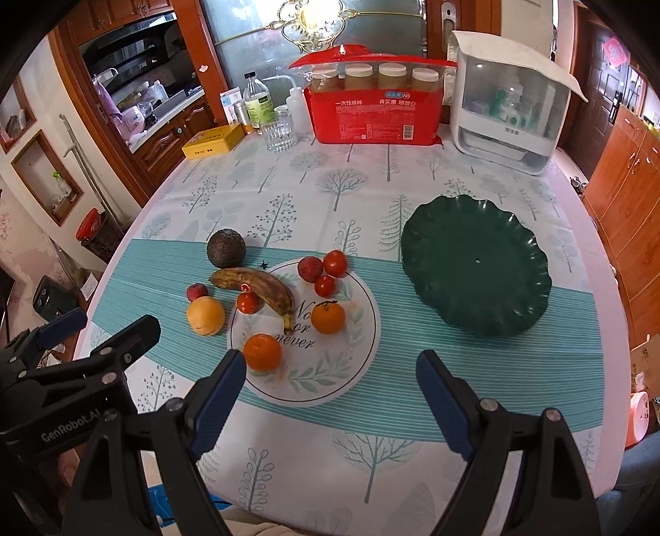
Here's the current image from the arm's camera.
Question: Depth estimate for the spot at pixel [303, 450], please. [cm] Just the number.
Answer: 23.9

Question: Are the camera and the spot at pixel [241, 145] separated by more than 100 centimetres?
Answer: No

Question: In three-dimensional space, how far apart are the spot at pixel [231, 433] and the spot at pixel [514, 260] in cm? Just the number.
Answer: 46.1

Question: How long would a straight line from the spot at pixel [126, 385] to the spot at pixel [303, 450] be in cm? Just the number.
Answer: 22.6

